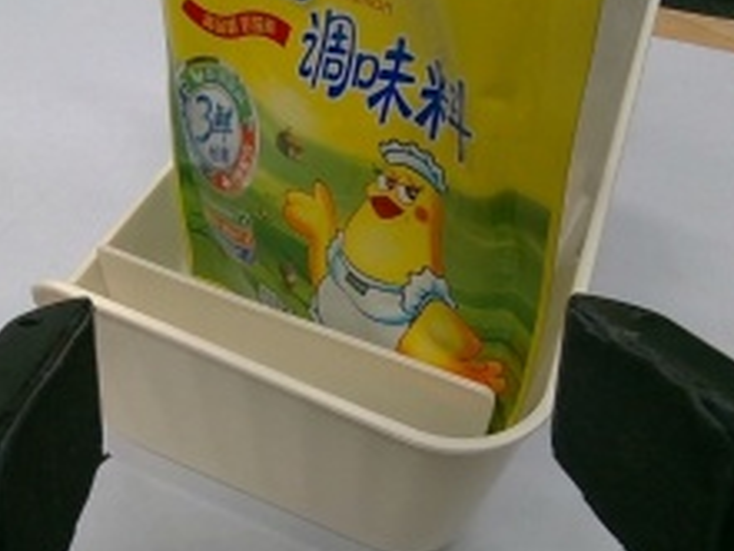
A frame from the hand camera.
So is the yellow chicken-seasoning pouch at (x=376, y=111) further from the camera than 7 centimetres, would you say? Answer: yes
How far does pixel (x=54, y=366) lie from the point of view of this shot? Answer: approx. 7.7 centimetres
Depth of the cream tray at (x=293, y=436) from the viewer? Answer: approx. 18.0 centimetres
Depth estimate for pixel (x=426, y=144), please. Answer: approx. 16.4 centimetres
Where along the depth axis is pixel (x=655, y=237), counting from the camera? Answer: approx. 32.9 centimetres
Can you tell how far pixel (x=230, y=114) is from the camera? Answer: approx. 20.9 centimetres
Which has the larger depth value, pixel (x=582, y=313) or pixel (x=350, y=463)? Answer: pixel (x=350, y=463)
